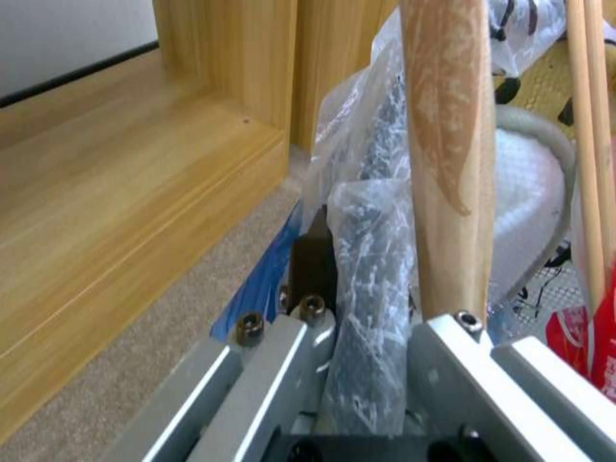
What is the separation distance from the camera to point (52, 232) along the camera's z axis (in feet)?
1.365

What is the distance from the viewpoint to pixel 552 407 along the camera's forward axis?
70mm

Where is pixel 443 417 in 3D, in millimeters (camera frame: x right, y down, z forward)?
(36, 37, 82)

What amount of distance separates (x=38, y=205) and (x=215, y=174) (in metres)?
0.246

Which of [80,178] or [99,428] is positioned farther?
[80,178]

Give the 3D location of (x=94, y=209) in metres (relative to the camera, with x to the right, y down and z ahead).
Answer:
(-0.305, -0.026, 0.447)

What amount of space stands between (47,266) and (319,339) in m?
0.439

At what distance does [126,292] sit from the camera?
1.408 feet

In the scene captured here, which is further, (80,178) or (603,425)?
(80,178)

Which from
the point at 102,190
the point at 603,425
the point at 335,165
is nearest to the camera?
the point at 603,425

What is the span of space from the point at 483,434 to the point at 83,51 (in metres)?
0.929

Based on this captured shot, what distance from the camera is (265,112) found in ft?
2.007

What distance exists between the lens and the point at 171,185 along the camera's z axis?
1.608ft

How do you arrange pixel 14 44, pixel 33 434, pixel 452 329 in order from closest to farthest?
pixel 452 329
pixel 33 434
pixel 14 44

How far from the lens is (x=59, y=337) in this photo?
0.370 m

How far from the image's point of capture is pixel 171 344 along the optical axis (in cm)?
44.1

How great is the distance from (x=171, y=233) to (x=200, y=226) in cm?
5.4

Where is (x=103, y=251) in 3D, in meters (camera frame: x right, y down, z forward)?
(-0.267, 0.018, 0.410)

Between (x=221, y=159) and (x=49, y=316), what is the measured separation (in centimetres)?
28.8

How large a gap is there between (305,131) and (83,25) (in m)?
0.540

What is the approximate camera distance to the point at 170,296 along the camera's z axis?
48.4 cm

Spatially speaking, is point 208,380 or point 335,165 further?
point 335,165

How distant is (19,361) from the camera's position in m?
0.342
